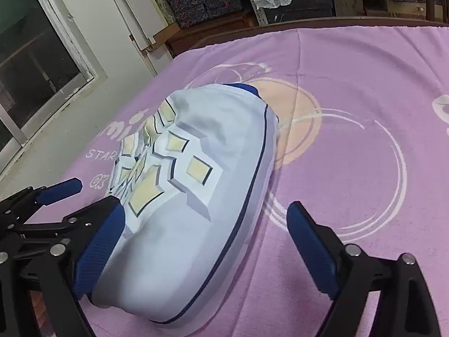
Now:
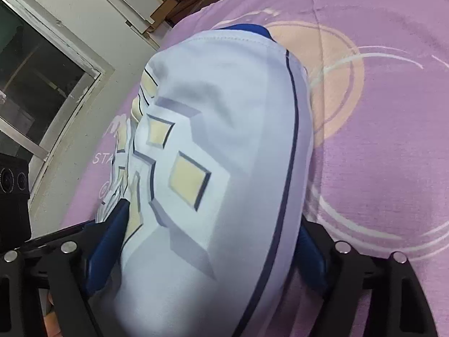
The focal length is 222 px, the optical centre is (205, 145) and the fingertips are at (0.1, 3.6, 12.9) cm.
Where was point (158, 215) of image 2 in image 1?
[178, 186]
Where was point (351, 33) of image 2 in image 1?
[319, 97]
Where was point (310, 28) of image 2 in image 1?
[290, 88]
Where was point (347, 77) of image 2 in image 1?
[307, 128]
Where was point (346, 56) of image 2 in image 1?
[310, 114]
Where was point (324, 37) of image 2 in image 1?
[299, 97]
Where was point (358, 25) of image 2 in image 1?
[326, 92]
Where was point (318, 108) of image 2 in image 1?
[282, 145]
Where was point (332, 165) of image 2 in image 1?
[285, 181]
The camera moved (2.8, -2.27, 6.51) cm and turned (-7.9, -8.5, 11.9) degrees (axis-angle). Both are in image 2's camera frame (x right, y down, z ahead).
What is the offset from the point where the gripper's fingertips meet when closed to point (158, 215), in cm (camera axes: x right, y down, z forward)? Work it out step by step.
In image 1: (178, 186)
Lens distortion: small
Corrected for the turn = (178, 186) rotated by (7.9, 8.5, -11.9) degrees = (217, 156)
Shift in x = 217 - 158 = 59 px
Pixels from centre = 217 - 205 = 12 px
Depth = (focal length * move right - pixels from centre * move ahead) / shift = (222 * 2.8 - 12 * 6.51) / 59 = (621.6 - 78.12) / 59 = 543.48 / 59 = 9.2 cm
Right of the camera: about -2.0 cm
Down from the camera: about 3.1 cm
Offset = (right, down, depth) - fingertips = (-2.0, 3.1, 9.2) - (0.1, 3.6, 12.9) = (-2.1, -0.5, -3.7) cm
Would the fingertips close on that exact spot? maybe
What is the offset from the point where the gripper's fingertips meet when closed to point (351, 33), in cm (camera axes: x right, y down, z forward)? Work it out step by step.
In image 1: (319, 97)
Lens distortion: too large to triangulate
Estimated depth: about 15.1 cm
Right of the camera: about 13.4 cm
Down from the camera: about -10.2 cm
Offset = (right, down, depth) - fingertips = (13.4, -10.2, 15.1) - (0.1, 3.6, 12.9) = (13.3, -13.8, 2.2) cm
Would the fingertips close on that exact spot? no
